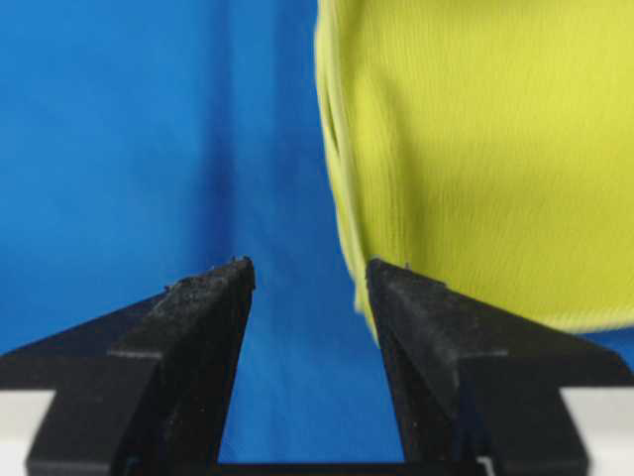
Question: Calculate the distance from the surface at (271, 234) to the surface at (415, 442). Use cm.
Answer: Roughly 16.3 cm.

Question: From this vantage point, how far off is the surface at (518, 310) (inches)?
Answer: Roughly 9.5 in.

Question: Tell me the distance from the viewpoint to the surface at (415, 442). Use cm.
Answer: Roughly 11.8 cm.

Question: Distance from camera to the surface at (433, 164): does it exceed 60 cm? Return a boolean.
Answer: False

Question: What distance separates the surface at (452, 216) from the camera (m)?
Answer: Roughly 0.251 m.

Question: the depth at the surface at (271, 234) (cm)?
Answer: Roughly 27.1 cm.

